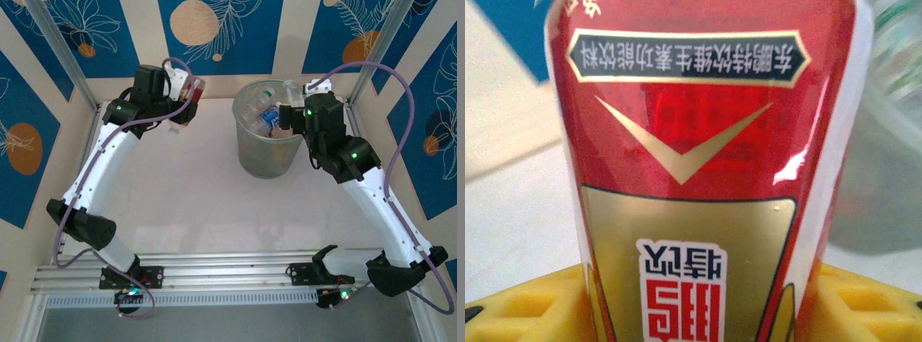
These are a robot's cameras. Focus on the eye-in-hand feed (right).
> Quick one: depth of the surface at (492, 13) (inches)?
12.5
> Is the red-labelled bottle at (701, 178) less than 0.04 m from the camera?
No.
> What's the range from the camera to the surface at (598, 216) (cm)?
6.2
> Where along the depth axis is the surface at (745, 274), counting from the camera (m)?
0.059
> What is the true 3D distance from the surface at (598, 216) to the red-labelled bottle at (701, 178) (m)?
0.024
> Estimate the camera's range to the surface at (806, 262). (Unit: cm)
6.4
